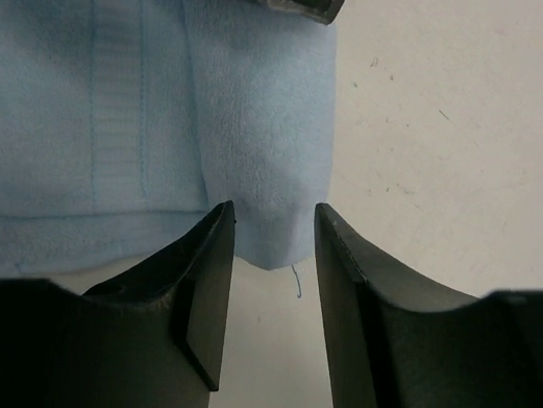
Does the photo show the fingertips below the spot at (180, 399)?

No.

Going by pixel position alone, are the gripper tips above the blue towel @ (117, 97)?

No.

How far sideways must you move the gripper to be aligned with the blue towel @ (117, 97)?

Left 6.8 centimeters.

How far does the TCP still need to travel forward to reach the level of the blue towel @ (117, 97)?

Roughly 5.3 centimeters.

